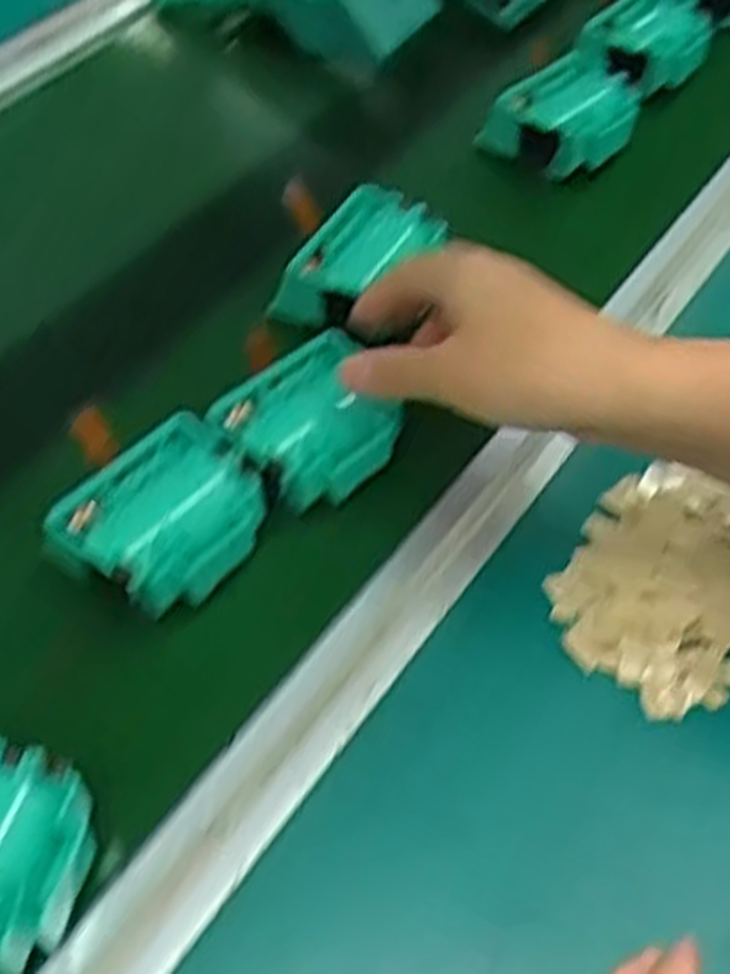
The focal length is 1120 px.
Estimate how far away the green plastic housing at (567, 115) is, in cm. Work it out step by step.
Opposite edges: (503, 91), (621, 150)
True size ≈ 7.8 cm
Size in the image = √((621 − 503)² + (150 − 91)²) = 132 px
Distance from the camera = focal length × true size ÷ size in the image = 1120 × 7.8 ÷ 132 = 66.2 cm
